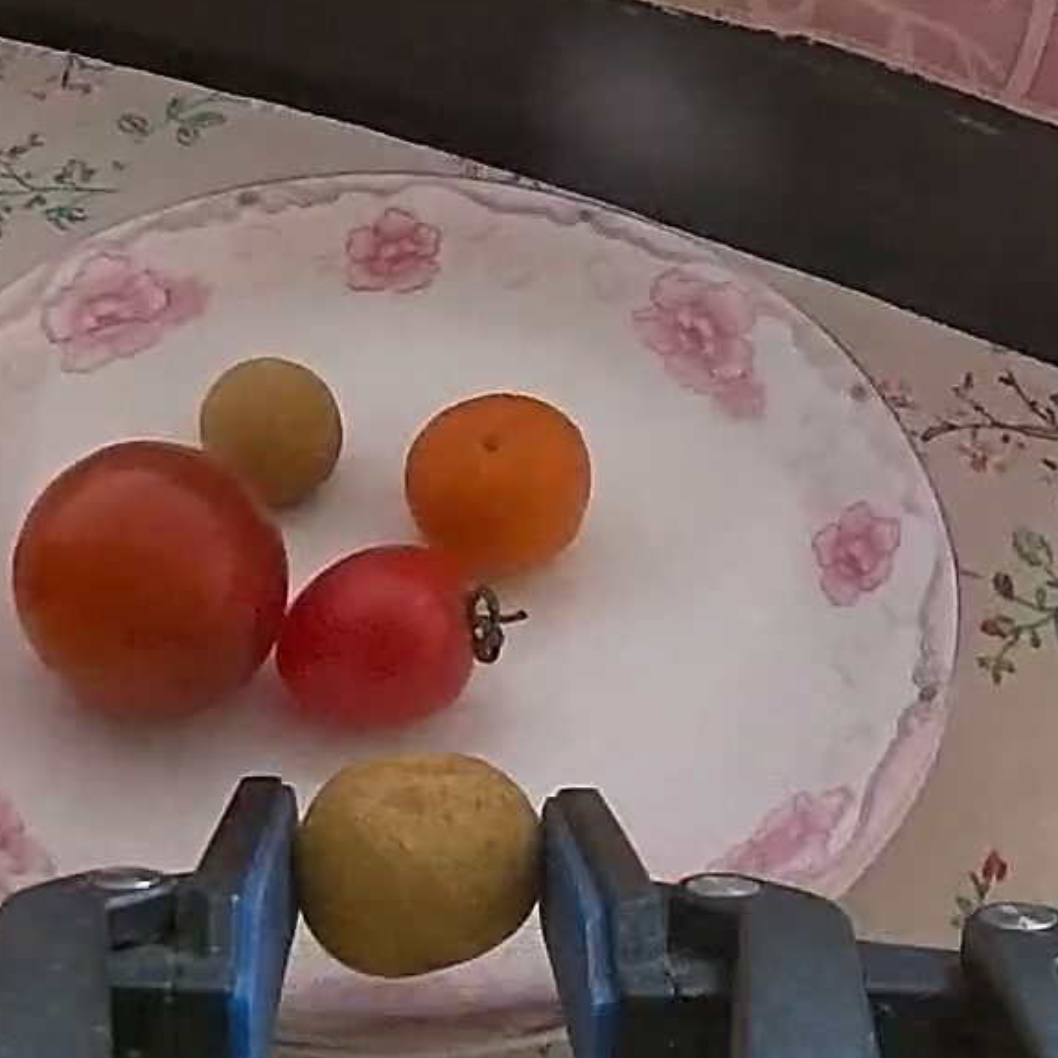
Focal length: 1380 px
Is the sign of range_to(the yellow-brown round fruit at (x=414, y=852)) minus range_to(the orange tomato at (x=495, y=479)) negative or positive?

negative

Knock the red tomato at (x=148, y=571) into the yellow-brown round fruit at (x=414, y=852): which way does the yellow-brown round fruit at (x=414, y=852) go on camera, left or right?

right

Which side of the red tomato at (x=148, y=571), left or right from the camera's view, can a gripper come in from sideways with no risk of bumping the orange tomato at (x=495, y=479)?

left

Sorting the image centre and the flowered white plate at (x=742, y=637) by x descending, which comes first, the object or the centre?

the object

